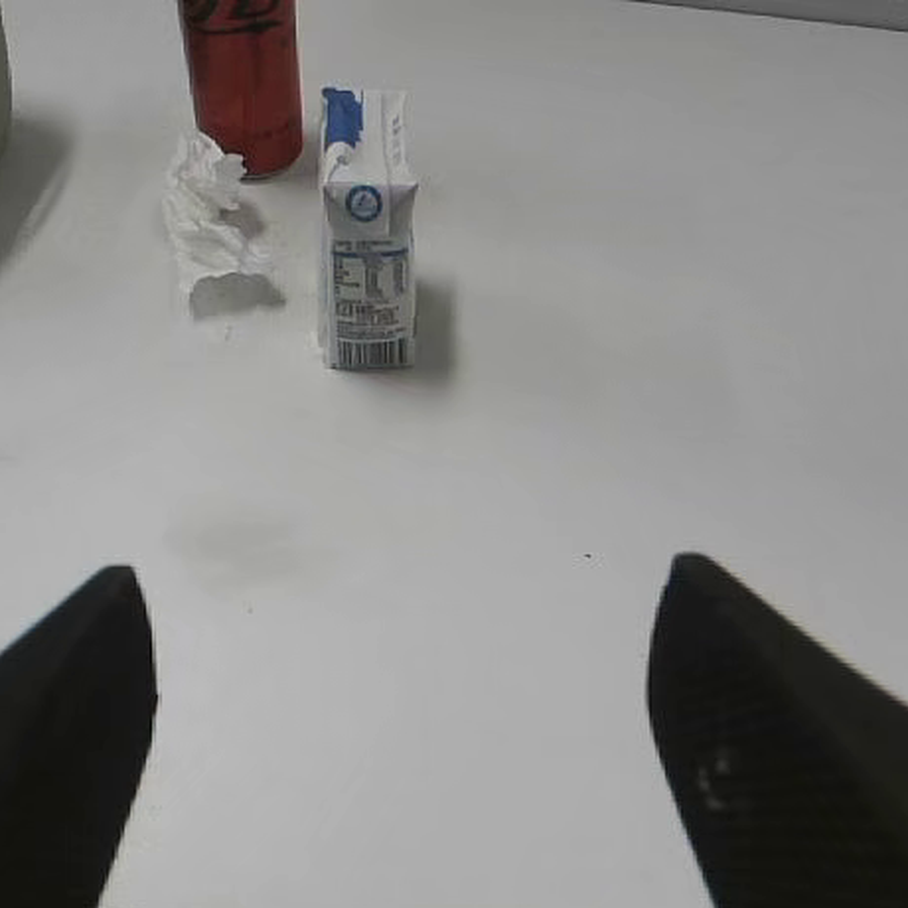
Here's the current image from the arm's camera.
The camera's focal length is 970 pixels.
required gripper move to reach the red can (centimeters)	7.2 to the left, 5.3 up and 40.5 forward
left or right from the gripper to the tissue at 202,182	left
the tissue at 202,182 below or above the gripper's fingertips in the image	above
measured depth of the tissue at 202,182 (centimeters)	47.2
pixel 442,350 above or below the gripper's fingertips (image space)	above
